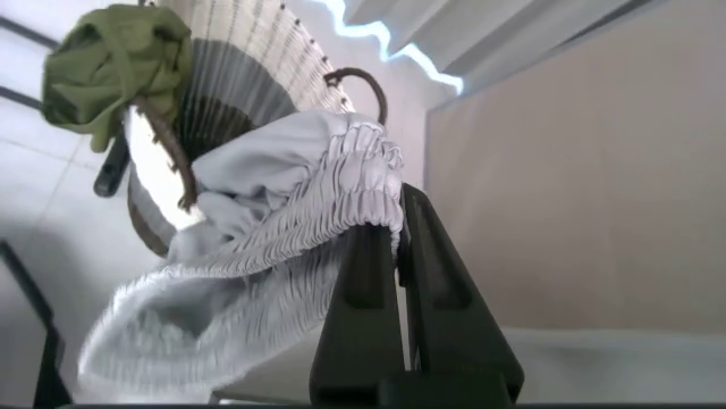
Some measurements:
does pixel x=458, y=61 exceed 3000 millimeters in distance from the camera no
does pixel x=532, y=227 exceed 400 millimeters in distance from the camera yes
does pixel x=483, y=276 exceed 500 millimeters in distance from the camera yes
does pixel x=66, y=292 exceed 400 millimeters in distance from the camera yes
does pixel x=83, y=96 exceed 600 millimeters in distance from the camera no
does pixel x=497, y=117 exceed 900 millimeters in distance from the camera yes
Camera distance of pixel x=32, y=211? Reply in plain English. The range from the camera to pixel x=32, y=211 is 717 millimeters.
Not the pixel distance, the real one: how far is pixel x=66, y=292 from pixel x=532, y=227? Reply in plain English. A string stretched from pixel x=66, y=292 to pixel x=532, y=227 would measure 1065 millimeters.
